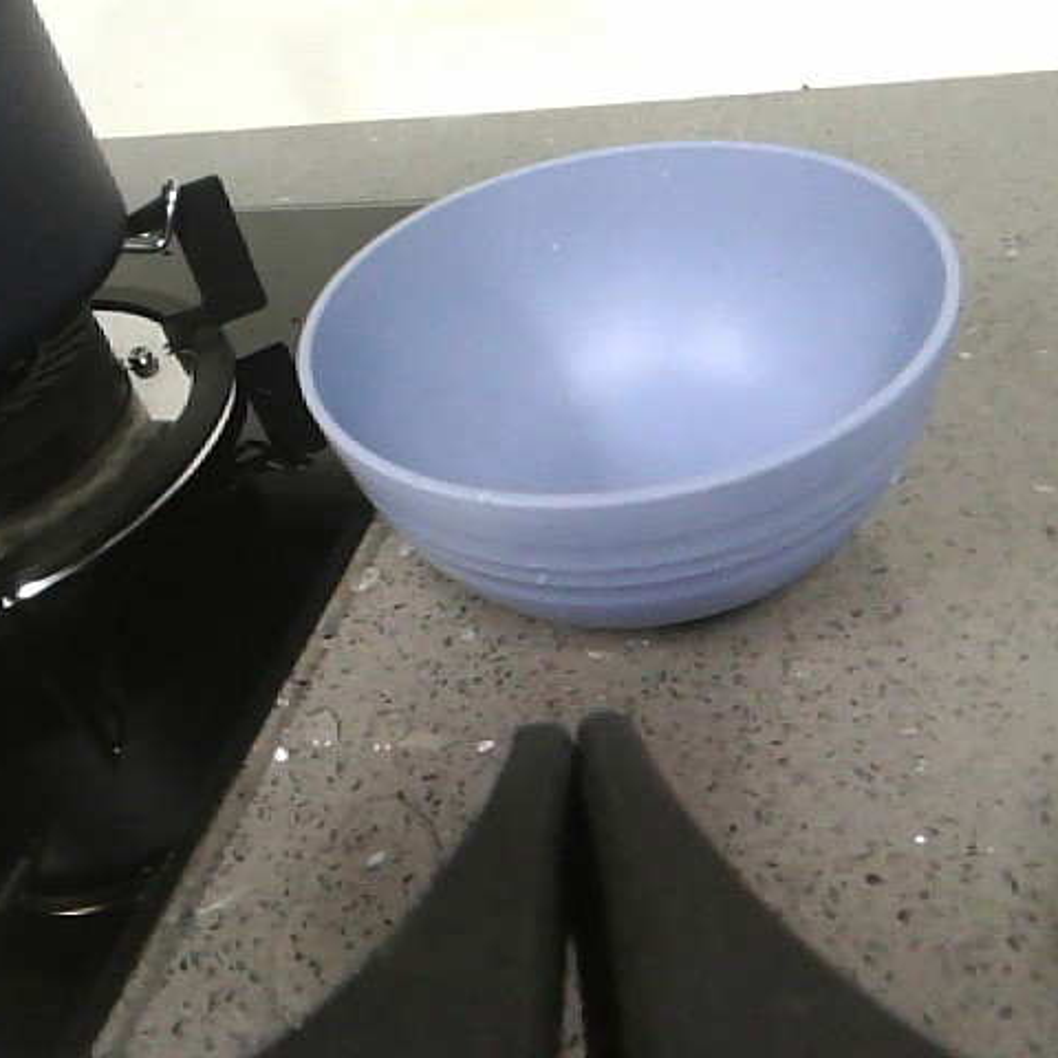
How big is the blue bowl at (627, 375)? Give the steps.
True size ≈ 12.3 cm
Edge pixels: (328, 438), (948, 335)
Apparent size = √((948 − 328)² + (438 − 335)²) = 628 px
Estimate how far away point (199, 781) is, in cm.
24.9
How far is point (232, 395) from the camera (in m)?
0.352
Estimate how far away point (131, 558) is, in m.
0.308
